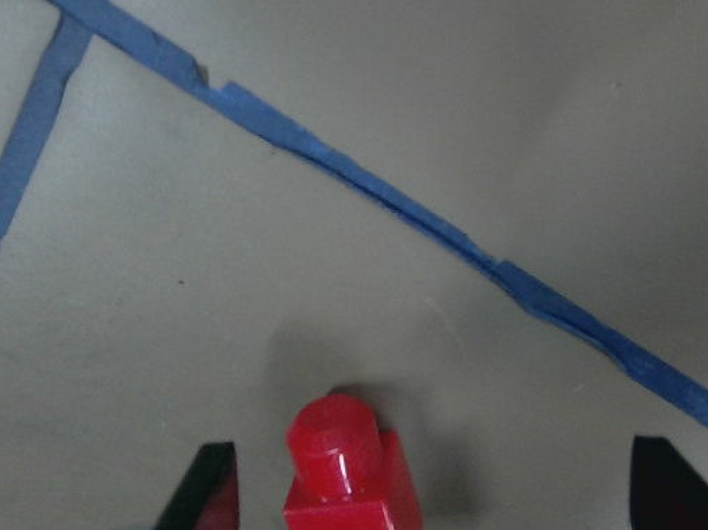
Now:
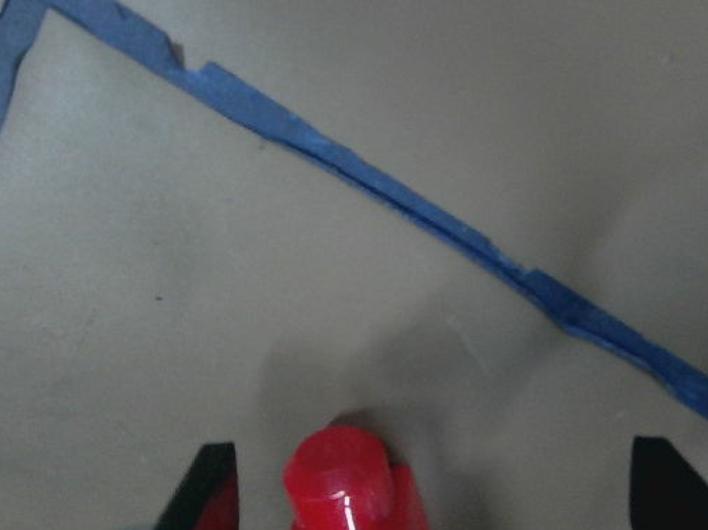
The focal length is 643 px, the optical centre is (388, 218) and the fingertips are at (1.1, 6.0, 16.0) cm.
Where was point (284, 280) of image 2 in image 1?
[289, 267]
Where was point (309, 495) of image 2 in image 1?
[308, 451]
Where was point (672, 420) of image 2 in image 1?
[623, 393]
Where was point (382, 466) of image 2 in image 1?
[372, 428]
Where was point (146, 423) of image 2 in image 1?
[167, 392]
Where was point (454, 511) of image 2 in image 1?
[435, 472]
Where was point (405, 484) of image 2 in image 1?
[392, 446]
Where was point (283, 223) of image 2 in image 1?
[289, 218]
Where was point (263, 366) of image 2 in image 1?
[270, 342]
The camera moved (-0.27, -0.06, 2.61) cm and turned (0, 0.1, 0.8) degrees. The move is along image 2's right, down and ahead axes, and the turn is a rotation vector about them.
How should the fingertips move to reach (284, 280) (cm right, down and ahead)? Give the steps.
Match in image 1: (289, 267)
Lens distortion: small, but the point shifts too little to triangulate reliably
Estimated depth ≈ 16.2 cm
Right of the camera = (x − centre x) × depth ÷ focal length = (284 − 388) × 16.2 ÷ 643 = -2.6 cm
Down from the camera = (y − centre y) × depth ÷ focal length = (280 − 218) × 16.2 ÷ 643 = 1.6 cm
Offset = (right, down, depth) − fingertips = (-2.6, 1.6, 16.2) − (1.1, 6.0, 16.0) = (-3.7, -4.4, 0.2) cm
Between the fingers? no
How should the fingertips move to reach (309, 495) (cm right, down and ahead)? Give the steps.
Match in image 1: (308, 451)
Lens distortion: small
Corrected for the turn = (308, 451) rotated by (0, -0.1, -0.8) degrees = (310, 452)
Disparity in y = 452 − 495 = -43 px
Pixels from centre = 452 − 218 = 234 px
Depth = (focal length × move down − pixels from centre × move ahead) ÷ disparity = (643 × (-0.06) − 234 × 2.61) ÷ (-43) = (-38.58 − 610.74) ÷ (-43) = -649.32 ÷ (-43) = 15.1 cm
Right of the camera = (x − centre x) × depth ÷ focal length = (309 − 388) × 15.1 ÷ 643 = -1.9 cm
Down from the camera = (y − centre y) × depth ÷ focal length = (495 − 218) × 15.1 ÷ 643 = 6.5 cm
Offset = (right, down, depth) − fingertips = (-1.9, 6.5, 15.1) − (1.1, 6.0, 16.0) = (-3.0, 0.5, -0.9) cm
Between the fingers? maybe
